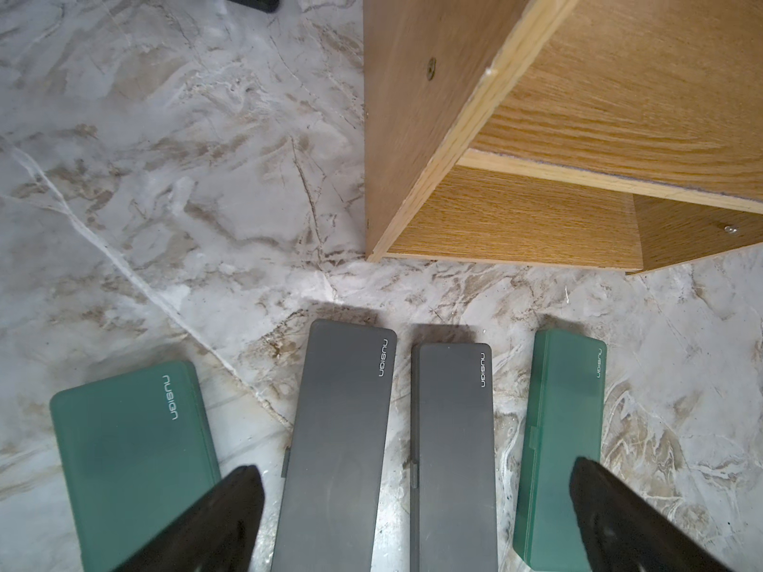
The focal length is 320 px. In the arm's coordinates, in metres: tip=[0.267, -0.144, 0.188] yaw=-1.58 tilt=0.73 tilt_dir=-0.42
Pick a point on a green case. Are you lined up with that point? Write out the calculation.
Green case: pixel (131, 427)
Spot straight below the gripper: (347, 408)
Error right in the picture: about -0.131 m
Error up in the picture: about -0.005 m
Picture right, in the arm's axes = (cos(yaw), sin(yaw)) = (cos(-1.58), sin(-1.58)) = (-0.009, -1.000)
Picture up, in the arm's axes = (-sin(yaw), cos(yaw)) = (1.000, -0.009)
Move = error right * picture right + error up * picture up = -0.131 * (-0.009, -1.000) + (-0.005) * (1.000, -0.009) = (-0.004, 0.131) m
Target = tip + move = (0.267, -0.144) + (-0.004, 0.131) = (0.263, -0.013) m
Distance to move = sqrt((-0.004)^2 + 0.131^2) = 0.131 m
Lined up (within 0.02 m)? 0.131 >= 0.02, so no
